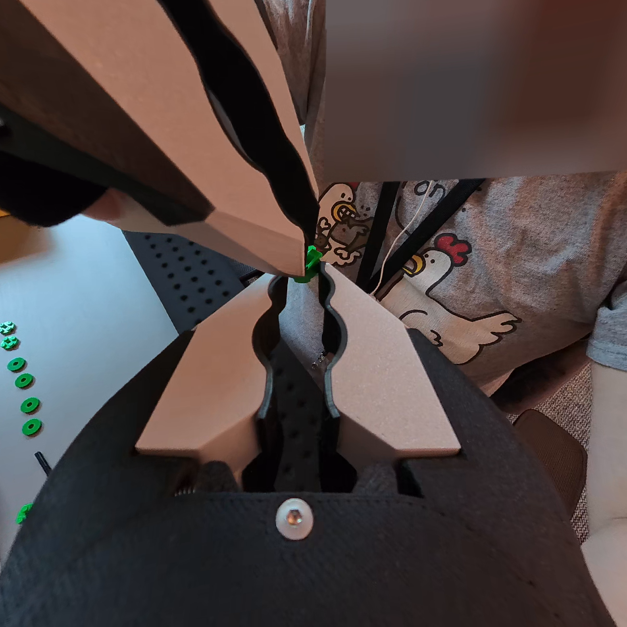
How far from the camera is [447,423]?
71 mm

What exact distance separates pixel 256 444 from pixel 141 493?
0.02 m

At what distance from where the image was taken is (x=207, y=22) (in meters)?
0.07

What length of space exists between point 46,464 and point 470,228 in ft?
1.46

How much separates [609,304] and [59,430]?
1.659 ft

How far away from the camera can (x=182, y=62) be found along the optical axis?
59 millimetres

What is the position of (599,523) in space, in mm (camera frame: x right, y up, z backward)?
(189, -138, -228)

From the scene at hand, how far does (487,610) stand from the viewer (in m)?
0.04

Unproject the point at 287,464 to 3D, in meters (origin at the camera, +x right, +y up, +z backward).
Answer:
(-0.027, -0.142, -0.313)

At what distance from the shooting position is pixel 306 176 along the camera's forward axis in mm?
106

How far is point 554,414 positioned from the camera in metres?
1.17

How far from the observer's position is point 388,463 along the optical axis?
6.5 cm

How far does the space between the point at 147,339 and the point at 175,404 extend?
358 mm

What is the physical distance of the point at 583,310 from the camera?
26.6cm

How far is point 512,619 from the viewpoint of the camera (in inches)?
1.73

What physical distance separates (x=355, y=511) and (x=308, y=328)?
370 mm

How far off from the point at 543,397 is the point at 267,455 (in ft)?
1.94

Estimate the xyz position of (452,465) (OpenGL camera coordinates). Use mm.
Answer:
(26, -29, -64)
